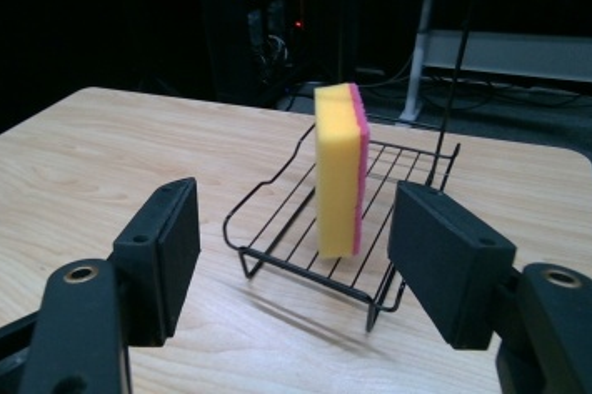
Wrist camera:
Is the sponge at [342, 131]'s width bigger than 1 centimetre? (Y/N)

Y

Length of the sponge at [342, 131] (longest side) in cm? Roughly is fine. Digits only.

12

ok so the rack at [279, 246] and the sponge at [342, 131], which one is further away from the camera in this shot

rack

